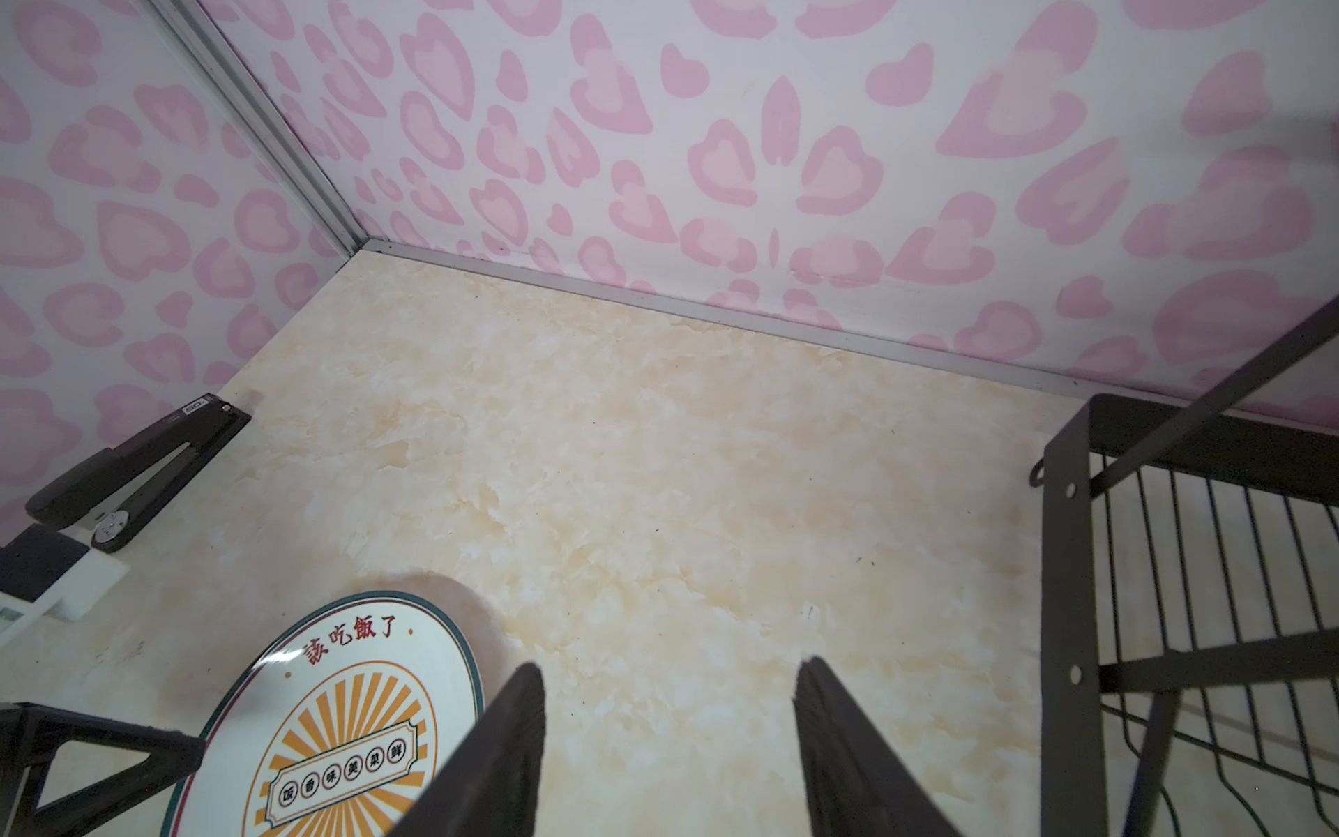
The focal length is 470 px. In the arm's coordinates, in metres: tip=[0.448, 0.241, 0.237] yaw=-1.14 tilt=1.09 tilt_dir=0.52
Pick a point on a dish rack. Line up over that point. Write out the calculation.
Dish rack: pixel (1073, 579)
Going straight down, the gripper lands at: (725, 746)
Error right in the picture ≈ 0.186 m
Error up in the picture ≈ 0.061 m
Picture right, in the arm's axes = (cos(yaw), sin(yaw)) = (cos(-1.14), sin(-1.14)) = (0.418, -0.909)
Picture up, in the arm's axes = (-sin(yaw), cos(yaw)) = (0.909, 0.418)
Move = error right × picture right + error up × picture up = 0.186 × (0.418, -0.909) + 0.061 × (0.909, 0.418) = (0.133, -0.144) m
New position = tip + move = (0.448, 0.241) + (0.133, -0.144) = (0.581, 0.097) m
Length of the move = √(0.133² + (-0.144)²) = 0.196 m
Lined up before moving (within 0.02 m)? 0.196 ≥ 0.02, so no
